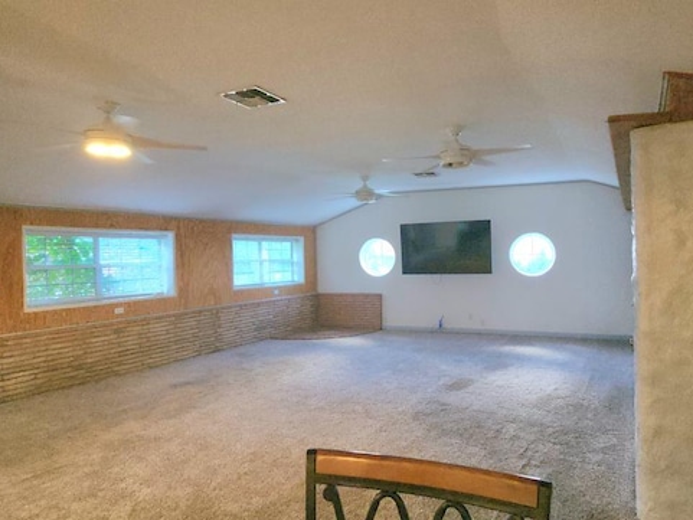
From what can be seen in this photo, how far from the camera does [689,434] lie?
6.26 feet

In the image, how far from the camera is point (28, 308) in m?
5.12

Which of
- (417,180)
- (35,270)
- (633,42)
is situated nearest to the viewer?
(633,42)

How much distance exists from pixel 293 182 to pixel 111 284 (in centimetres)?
268

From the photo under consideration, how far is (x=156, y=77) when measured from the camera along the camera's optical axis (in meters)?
2.60

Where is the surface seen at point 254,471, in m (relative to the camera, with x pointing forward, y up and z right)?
(3.00, -1.37, -0.59)

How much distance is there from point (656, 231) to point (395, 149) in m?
2.78

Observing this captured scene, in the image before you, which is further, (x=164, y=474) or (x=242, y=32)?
(x=164, y=474)

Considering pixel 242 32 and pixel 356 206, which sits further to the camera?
pixel 356 206

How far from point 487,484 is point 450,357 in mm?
5157

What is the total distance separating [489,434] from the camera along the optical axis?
134 inches

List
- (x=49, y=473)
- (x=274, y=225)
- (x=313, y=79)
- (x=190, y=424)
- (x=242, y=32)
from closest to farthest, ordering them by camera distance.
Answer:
(x=242, y=32) → (x=313, y=79) → (x=49, y=473) → (x=190, y=424) → (x=274, y=225)

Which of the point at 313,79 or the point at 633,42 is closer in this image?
the point at 633,42

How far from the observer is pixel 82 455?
339 cm

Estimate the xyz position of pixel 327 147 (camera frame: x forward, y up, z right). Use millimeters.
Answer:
(4342, 1066, -167)

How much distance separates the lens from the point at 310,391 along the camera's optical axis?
4752 mm

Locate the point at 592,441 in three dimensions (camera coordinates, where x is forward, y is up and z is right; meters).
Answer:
(3.16, -1.31, 1.78)

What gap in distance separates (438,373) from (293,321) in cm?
401

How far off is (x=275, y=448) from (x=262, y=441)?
186 mm

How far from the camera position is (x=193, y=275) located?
6.96 m

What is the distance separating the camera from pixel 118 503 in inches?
106

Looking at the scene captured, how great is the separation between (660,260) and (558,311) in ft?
18.4

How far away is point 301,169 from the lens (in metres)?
5.28
